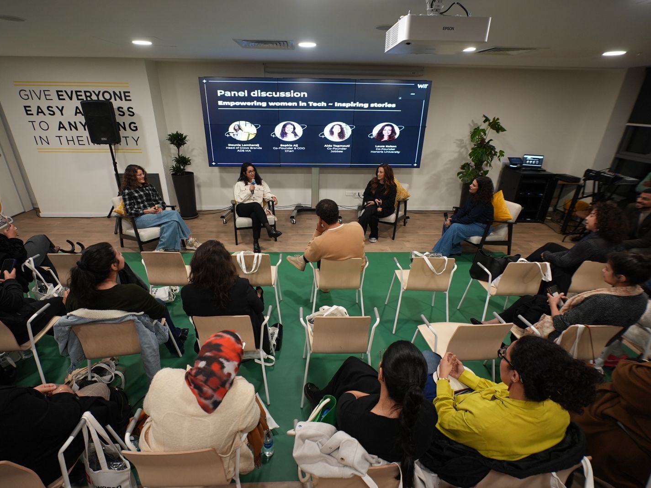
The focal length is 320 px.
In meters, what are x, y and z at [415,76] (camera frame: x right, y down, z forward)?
(1.64, -3.05, 5.85)

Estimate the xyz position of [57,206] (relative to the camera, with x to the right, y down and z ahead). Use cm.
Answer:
(-525, -74, 603)

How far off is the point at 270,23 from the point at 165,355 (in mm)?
3241

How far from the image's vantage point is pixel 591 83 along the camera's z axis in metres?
6.30

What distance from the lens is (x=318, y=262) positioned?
3.60 meters

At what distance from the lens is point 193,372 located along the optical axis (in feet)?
4.32

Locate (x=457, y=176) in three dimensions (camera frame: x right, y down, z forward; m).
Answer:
(2.76, -1.42, 6.80)

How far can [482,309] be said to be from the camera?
3759 millimetres

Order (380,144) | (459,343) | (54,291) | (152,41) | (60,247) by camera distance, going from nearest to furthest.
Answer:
(459,343), (54,291), (152,41), (60,247), (380,144)

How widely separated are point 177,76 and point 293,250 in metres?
3.92

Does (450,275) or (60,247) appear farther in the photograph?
(60,247)

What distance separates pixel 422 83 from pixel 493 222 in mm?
2878

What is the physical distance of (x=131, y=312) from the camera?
2.10 meters

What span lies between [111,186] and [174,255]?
4.14m

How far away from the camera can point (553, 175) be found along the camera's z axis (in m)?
6.13

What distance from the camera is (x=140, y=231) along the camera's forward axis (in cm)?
451

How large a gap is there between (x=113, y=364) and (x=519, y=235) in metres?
6.28

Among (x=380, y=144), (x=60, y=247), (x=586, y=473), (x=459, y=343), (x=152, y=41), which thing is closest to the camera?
(x=586, y=473)

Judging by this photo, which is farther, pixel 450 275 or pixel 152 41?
pixel 152 41

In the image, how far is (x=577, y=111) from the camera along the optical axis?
21.5 feet

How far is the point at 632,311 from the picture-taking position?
2168 millimetres

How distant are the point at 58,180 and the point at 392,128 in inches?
252

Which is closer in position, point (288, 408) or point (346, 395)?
point (346, 395)
